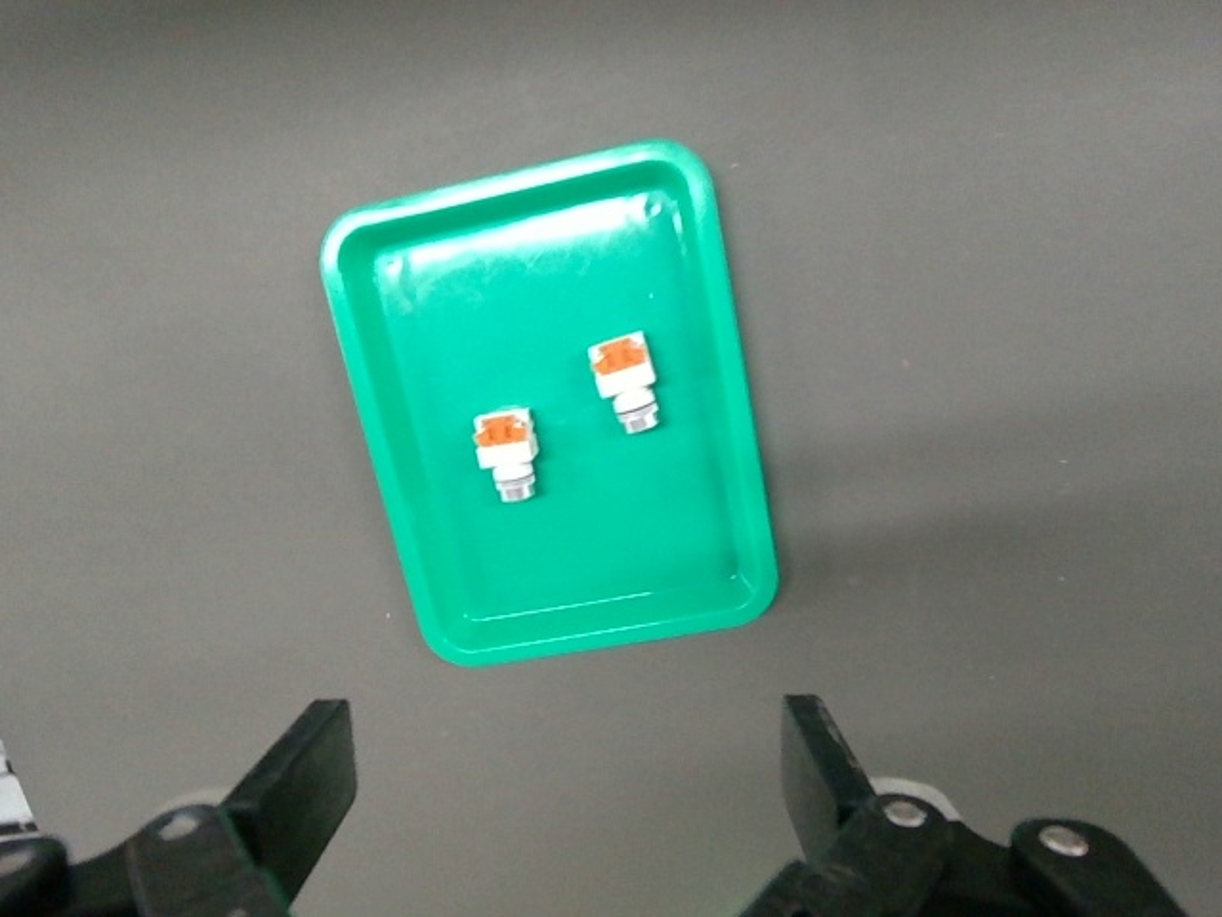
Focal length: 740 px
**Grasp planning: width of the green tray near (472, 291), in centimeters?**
Edge to edge, the green tray near (472, 291) spans 26.5 centimeters.

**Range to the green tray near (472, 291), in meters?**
In camera coordinates, the green tray near (472, 291) has a depth of 0.519 meters.

